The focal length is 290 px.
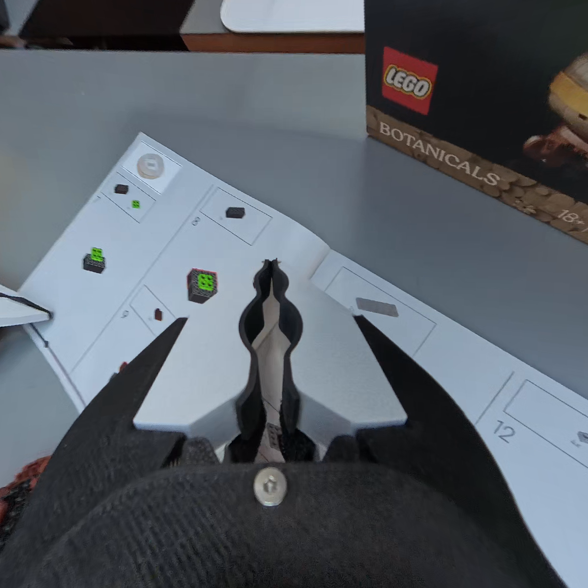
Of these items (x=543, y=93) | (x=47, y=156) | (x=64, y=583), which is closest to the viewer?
(x=64, y=583)

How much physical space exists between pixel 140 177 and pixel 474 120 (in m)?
0.215

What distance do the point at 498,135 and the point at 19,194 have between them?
0.358 meters

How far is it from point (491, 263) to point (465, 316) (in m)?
0.029

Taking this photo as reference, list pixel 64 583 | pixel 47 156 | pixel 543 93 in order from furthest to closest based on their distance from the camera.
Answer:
pixel 47 156 > pixel 543 93 > pixel 64 583

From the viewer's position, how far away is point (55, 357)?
0.194 meters

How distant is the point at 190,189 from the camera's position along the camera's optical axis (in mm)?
199

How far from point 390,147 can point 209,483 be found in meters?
0.184

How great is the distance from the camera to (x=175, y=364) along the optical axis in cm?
7.7

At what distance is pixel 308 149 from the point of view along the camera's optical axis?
7.23 inches

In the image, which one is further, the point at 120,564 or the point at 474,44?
the point at 474,44

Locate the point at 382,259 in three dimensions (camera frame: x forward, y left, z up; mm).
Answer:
(158, -47, 19)

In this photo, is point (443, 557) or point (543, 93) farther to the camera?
point (543, 93)

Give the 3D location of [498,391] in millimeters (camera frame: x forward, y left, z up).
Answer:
(134, -89, -42)

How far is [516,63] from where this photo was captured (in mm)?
92

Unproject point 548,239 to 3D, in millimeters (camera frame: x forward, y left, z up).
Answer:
(142, -118, 26)

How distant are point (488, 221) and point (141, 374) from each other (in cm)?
16.7

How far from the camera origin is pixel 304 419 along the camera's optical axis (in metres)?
0.073

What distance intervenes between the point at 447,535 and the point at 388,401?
0.088ft

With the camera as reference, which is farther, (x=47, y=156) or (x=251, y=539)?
(x=47, y=156)

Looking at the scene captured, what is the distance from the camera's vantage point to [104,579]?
0.040m

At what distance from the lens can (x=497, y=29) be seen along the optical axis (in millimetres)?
87

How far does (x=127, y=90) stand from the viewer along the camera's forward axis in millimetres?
240
